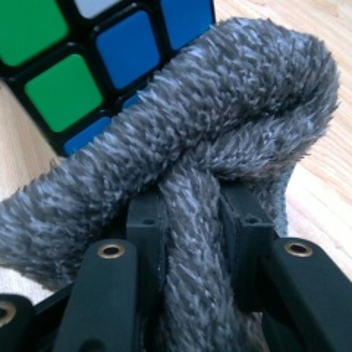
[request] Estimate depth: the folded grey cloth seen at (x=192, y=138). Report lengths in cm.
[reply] 8.6 cm
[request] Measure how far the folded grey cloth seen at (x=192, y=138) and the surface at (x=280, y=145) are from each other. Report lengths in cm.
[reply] 2.6 cm
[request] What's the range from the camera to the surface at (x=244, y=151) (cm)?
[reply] 8.9 cm
